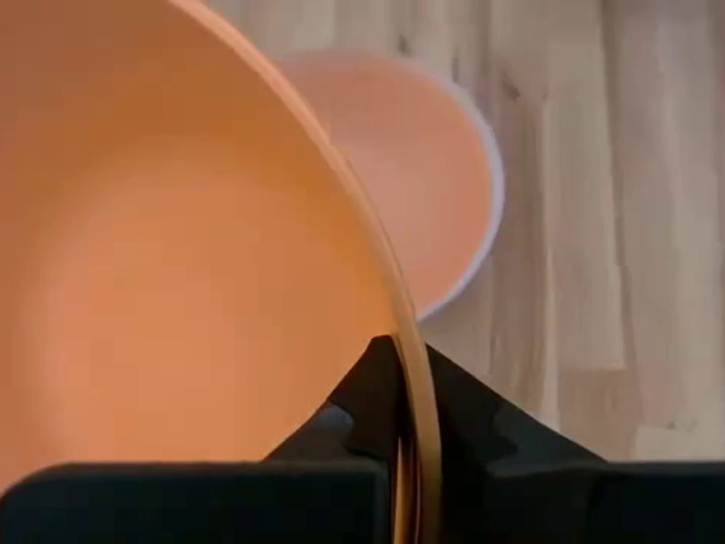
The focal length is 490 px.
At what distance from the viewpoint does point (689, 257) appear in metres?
0.344

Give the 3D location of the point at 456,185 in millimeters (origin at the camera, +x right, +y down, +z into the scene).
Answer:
(57, -52, 297)

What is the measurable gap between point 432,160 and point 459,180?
27 millimetres

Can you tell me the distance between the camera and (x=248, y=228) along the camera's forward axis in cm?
13.7

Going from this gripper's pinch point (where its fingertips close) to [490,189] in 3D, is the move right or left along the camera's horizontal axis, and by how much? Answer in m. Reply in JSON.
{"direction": "right", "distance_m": 0.062}

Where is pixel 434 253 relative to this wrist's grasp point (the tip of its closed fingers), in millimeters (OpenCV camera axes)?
(34, -32, 190)

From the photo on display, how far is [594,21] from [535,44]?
54 millimetres

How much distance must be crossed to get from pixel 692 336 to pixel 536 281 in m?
0.107

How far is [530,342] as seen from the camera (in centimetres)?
33.6

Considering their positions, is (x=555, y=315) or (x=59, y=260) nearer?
(x=59, y=260)

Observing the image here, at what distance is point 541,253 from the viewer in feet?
1.163

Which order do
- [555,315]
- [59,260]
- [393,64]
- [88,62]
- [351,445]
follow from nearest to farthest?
[351,445]
[88,62]
[59,260]
[393,64]
[555,315]

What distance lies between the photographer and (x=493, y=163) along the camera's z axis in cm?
27.7

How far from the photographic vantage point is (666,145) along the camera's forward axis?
37.1 centimetres

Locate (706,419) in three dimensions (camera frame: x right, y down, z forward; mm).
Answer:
(221, 95, 312)

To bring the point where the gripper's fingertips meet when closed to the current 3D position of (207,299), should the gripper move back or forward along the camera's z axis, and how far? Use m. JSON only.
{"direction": "forward", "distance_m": 0.036}

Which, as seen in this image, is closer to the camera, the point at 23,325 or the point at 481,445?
the point at 481,445

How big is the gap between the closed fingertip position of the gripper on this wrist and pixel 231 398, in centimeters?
6.1

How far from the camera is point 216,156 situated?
0.440 feet

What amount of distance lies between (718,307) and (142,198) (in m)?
0.364

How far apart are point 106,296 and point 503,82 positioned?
355 millimetres

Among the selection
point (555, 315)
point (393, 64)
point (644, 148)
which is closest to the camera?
point (393, 64)

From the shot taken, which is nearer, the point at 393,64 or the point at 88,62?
the point at 88,62

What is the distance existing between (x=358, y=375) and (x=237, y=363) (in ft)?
0.227

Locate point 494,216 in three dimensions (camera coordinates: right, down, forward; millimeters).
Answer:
(73, -30, 270)

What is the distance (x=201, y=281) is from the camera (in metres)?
0.145

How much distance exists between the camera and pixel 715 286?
0.337m
